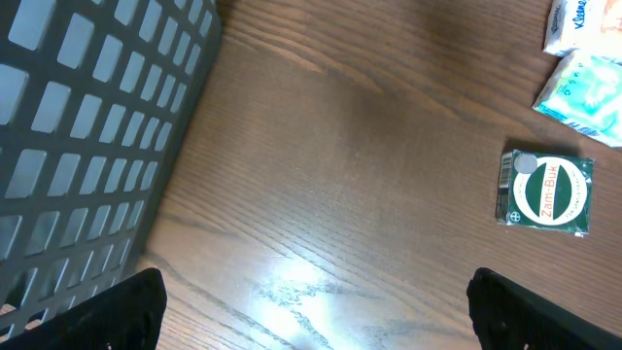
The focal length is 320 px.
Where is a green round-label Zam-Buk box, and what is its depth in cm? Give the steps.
Position in the image: (545, 180)
Opposite edges: (540, 229), (549, 154)
Apparent size = √((549 - 540)² + (229 - 154)²) = 76 px
Actual size ≈ 6.1 cm
Depth = focal length × actual size / apparent size = 320 × 6.1 / 76 = 25.7 cm
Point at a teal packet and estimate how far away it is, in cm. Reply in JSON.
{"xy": [579, 98], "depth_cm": 25.3}
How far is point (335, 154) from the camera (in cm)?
30.4
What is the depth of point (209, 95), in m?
0.32
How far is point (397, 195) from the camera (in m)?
0.29
